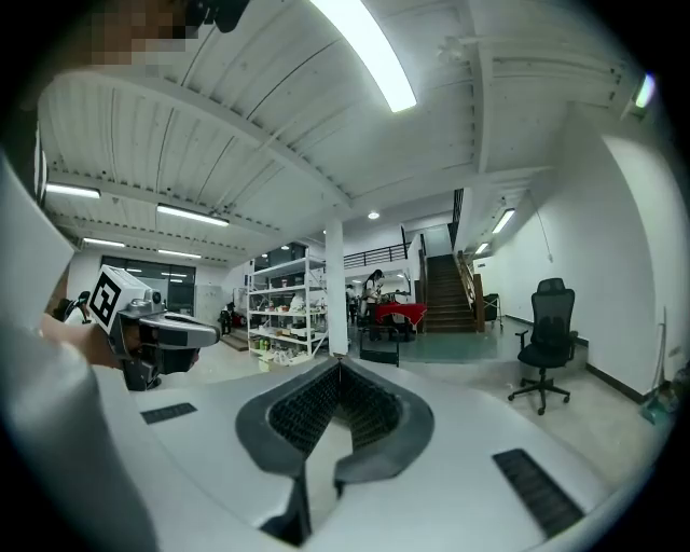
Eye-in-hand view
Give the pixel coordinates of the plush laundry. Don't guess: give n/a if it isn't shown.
n/a
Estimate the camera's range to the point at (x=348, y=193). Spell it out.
two hundred forty-two centimetres
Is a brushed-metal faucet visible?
no
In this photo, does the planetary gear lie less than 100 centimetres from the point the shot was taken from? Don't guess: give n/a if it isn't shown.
n/a
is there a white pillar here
yes
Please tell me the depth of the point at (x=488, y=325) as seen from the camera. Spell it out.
three hundred nine centimetres
